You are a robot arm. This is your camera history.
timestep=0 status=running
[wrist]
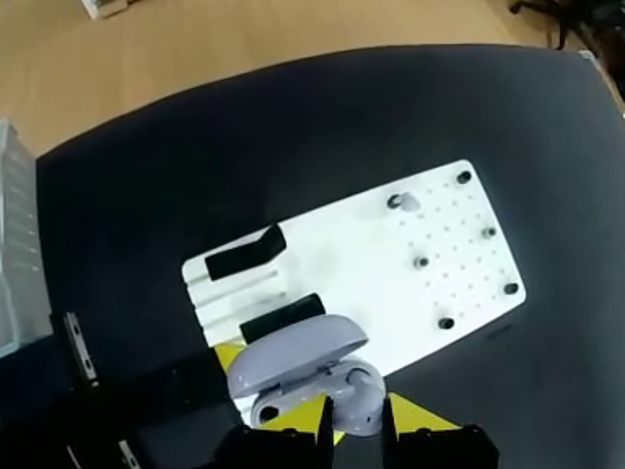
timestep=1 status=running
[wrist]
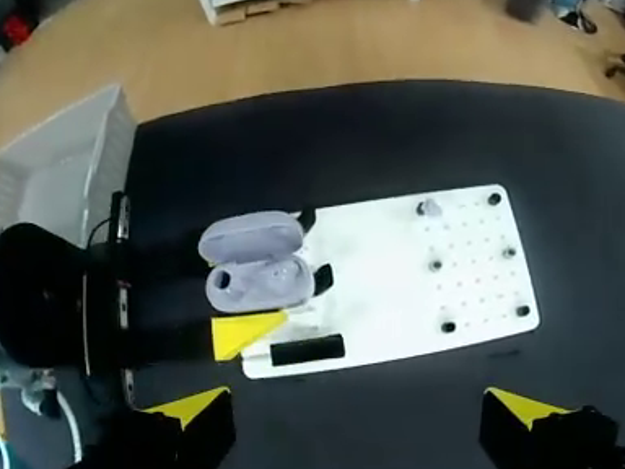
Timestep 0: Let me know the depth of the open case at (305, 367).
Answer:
Along the camera's viewing axis, the open case at (305, 367) is 10.2 cm out.
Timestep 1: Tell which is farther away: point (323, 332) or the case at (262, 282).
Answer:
In terms of distance to the camera, between point (323, 332) and the case at (262, 282) the larger belongs to point (323, 332).
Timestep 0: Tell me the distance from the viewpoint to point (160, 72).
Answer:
Point (160, 72) sits 119.9 cm from the camera.
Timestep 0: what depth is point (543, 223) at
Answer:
Looking through the camera, point (543, 223) is about 32.2 cm away.
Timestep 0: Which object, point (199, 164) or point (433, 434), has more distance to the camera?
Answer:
Between point (199, 164) and point (433, 434), the greater distance from the camera belongs to point (199, 164).
